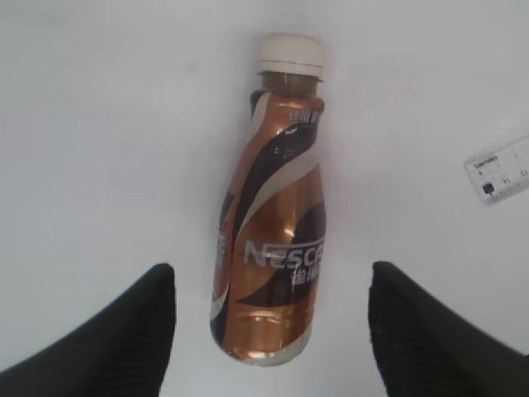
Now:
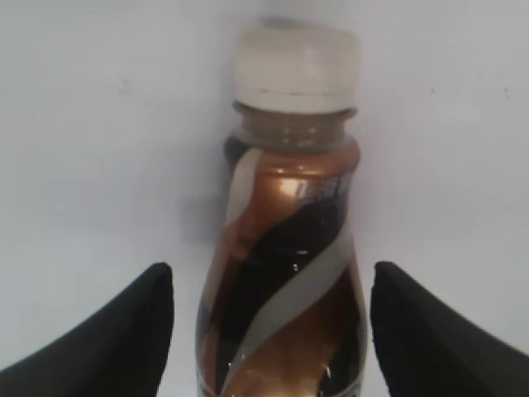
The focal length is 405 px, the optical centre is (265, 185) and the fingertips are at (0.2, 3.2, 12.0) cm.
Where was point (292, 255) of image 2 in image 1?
[285, 152]
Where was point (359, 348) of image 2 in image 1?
[321, 219]
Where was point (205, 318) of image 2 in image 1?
[229, 196]
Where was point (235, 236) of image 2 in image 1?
[252, 144]
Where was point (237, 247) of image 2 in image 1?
[254, 150]
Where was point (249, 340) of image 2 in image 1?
[256, 201]
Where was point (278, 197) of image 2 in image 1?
[279, 119]
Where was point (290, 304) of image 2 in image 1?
[282, 180]
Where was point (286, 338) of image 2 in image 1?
[278, 200]
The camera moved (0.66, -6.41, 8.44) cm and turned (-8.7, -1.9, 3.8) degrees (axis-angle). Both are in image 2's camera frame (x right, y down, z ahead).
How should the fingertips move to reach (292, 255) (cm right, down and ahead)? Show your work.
In image 1: (285, 152)
Lens distortion: small
With the camera's turn undone = (285, 152) rotated by (8.7, 1.9, -3.8) degrees = (295, 87)
Disparity in y = 87 − 255 = -168 px
Pixels from centre = 87 − 185 = -98 px
Depth = (focal length × move down − pixels from centre × move ahead) ÷ disparity = (405 × (-6.41) − (-98) × 8.44) ÷ (-168) = (-2596.05 − (-827.12)) ÷ (-168) = -1768.93 ÷ (-168) = 10.5 cm
Right of the camera = (x − centre x) × depth ÷ focal length = (292 − 265) × 10.5 ÷ 405 = 0.7 cm
Down from the camera = (y − centre y) × depth ÷ focal length = (255 − 185) × 10.5 ÷ 405 = 1.8 cm
From the fingertips = (right, down, depth) − fingertips = (0.7, 1.8, 10.5) − (0.2, 3.2, 12.0) = (0.5, -1.4, -1.5) cm
Between the fingers? no
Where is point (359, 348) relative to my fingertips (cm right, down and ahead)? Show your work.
In image 1: (321, 219)
Lens distortion: small
With the camera's turn undone = (321, 219) rotated by (8.7, 1.9, -3.8) degrees = (335, 153)
Disparity in y = 153 − 348 = -195 px
Pixels from centre = 153 − 185 = -32 px
Depth = (focal length × move down − pixels from centre × move ahead) ÷ disparity = (405 × (-6.41) − (-32) × 8.44) ÷ (-195) = (-2596.05 − (-270.08)) ÷ (-195) = -2325.97 ÷ (-195) = 11.9 cm
Right of the camera = (x − centre x) × depth ÷ focal length = (359 − 265) × 11.9 ÷ 405 = 2.8 cm
Down from the camera = (y − centre y) × depth ÷ focal length = (348 − 185) × 11.9 ÷ 405 = 4.8 cm
From the fingertips = (right, down, depth) − fingertips = (2.8, 4.8, 11.9) − (0.2, 3.2, 12.0) = (2.6, 1.6, -0.1) cm
Between the fingers? maybe
